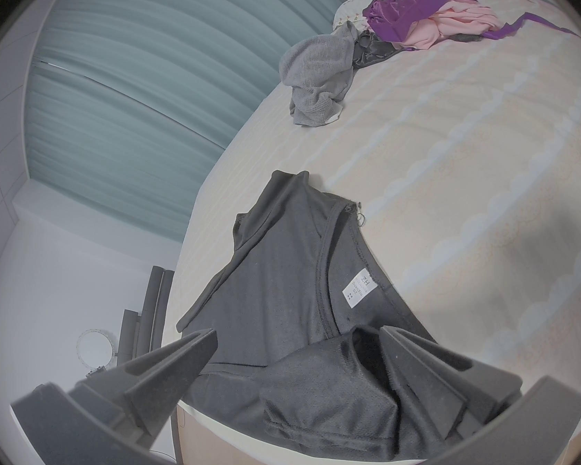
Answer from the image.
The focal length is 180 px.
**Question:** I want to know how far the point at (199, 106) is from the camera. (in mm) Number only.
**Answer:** 1182

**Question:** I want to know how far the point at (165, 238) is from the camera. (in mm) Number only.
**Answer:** 2312

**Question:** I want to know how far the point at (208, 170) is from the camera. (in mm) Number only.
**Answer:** 1653

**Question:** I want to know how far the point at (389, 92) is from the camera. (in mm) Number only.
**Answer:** 203

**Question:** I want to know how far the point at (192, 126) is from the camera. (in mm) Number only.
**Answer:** 1297

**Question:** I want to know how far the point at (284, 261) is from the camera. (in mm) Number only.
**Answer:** 229

